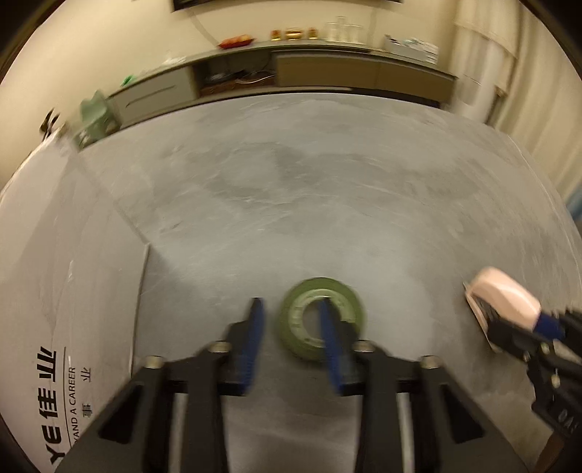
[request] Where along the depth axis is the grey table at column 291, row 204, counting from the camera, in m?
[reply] approx. 0.174 m
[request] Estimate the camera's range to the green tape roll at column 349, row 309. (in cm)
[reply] approx. 12.1 cm
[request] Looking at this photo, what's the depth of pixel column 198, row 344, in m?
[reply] approx. 0.119 m
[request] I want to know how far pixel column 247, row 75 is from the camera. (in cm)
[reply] approx. 108.3 cm
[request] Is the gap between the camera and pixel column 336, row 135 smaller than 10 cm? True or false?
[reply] false
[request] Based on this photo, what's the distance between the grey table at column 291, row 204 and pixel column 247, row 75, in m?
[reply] approx. 1.412 m
